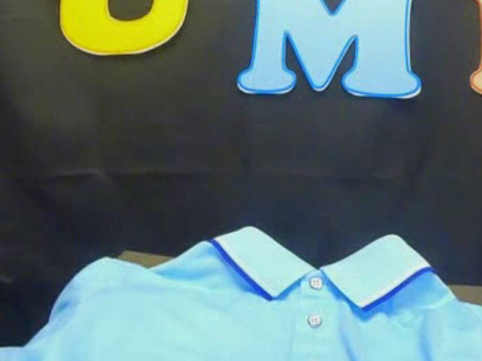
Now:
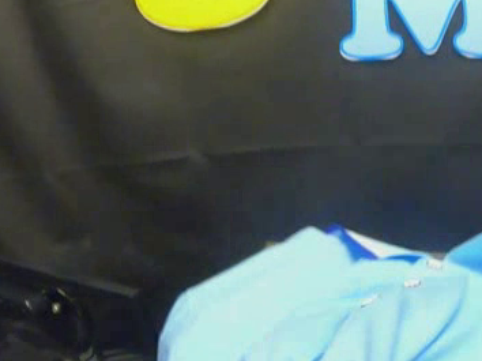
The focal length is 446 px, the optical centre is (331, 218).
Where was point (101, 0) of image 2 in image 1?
[31, 18]
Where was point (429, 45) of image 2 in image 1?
[320, 82]
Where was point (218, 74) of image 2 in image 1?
[124, 97]
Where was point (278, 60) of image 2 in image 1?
[179, 88]
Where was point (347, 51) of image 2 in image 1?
[244, 84]
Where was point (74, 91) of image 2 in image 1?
out of view
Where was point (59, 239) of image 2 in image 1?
out of view
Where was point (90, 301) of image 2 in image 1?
out of view
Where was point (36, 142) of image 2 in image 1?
out of view
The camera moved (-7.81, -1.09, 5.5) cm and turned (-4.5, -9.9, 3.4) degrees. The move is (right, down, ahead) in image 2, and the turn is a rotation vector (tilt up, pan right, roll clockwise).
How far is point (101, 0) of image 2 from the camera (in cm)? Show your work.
In image 1: (31, 18)
Lens distortion: too large to triangulate
Depth by eye: about 68.9 cm
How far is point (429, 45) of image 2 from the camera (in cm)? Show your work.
In image 1: (320, 82)
Lens distortion: too large to triangulate
Depth by eye: about 74.0 cm
